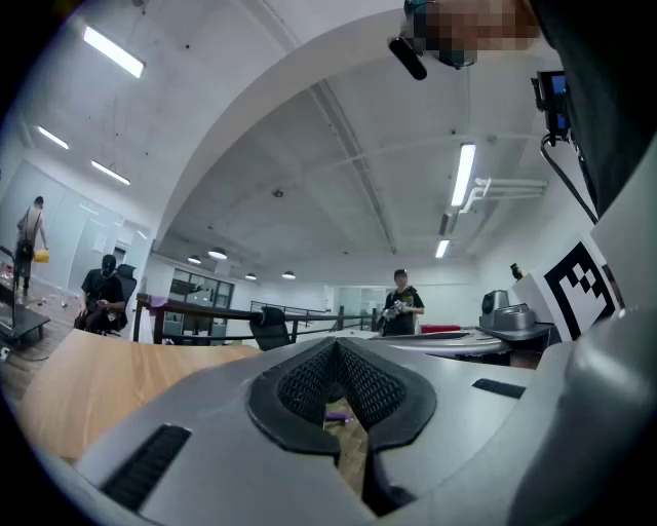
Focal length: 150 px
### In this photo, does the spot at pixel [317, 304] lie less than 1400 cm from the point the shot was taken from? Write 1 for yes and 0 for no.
1

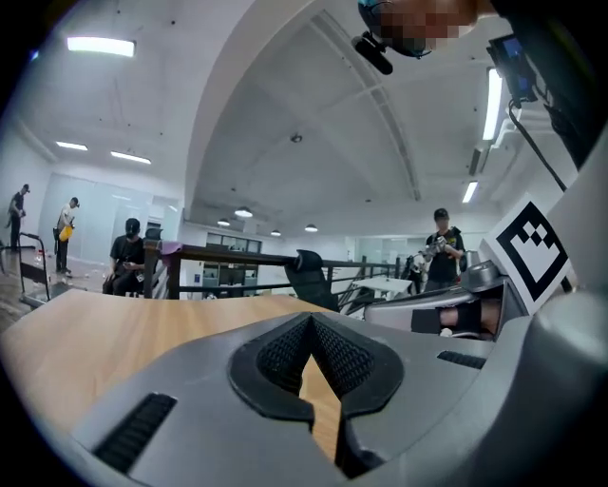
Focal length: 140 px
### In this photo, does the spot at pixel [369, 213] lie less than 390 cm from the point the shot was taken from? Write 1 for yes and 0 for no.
0

